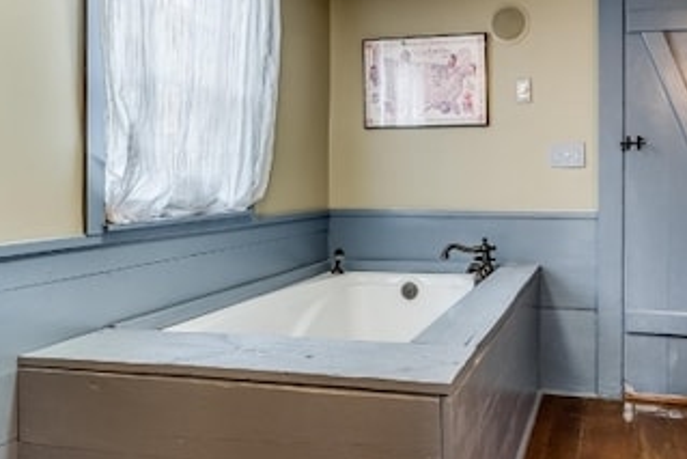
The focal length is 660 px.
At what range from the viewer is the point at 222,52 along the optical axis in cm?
258

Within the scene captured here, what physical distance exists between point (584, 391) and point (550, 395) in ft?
0.55

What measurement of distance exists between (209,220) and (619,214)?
1868 millimetres

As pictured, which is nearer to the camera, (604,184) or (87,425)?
(87,425)

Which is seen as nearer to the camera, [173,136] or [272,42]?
[173,136]

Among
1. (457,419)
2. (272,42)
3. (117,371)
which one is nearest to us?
(457,419)

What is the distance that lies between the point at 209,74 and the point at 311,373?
136cm

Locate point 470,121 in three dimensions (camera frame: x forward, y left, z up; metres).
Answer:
(3.29, -0.65, 0.55)

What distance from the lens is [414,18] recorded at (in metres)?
3.36

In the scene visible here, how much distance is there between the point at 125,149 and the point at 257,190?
78cm

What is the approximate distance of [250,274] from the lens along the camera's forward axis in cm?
290

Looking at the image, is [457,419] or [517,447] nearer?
[457,419]

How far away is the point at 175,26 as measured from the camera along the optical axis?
2.34 meters

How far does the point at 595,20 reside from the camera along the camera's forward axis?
3036mm

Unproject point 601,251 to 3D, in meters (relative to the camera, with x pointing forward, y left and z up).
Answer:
(3.09, -1.25, -0.10)

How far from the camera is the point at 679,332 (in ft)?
9.81

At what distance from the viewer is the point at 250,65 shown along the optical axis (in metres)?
2.75

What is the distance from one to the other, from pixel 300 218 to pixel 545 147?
4.13 ft

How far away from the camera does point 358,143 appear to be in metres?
3.55

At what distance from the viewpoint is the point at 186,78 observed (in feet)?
7.88

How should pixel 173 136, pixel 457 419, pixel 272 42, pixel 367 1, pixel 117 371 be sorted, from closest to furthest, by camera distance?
1. pixel 457 419
2. pixel 117 371
3. pixel 173 136
4. pixel 272 42
5. pixel 367 1

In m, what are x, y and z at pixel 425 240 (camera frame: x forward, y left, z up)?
(3.44, -0.44, -0.05)

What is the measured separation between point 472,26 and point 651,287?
1.55 m
